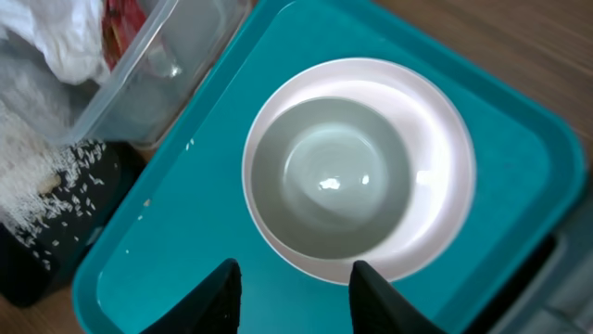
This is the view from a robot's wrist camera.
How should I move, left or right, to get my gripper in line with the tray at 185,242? left
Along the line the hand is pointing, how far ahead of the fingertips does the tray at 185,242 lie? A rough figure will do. 166 mm
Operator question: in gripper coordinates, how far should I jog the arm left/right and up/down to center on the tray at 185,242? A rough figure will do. 108 mm to the left; 122 mm down
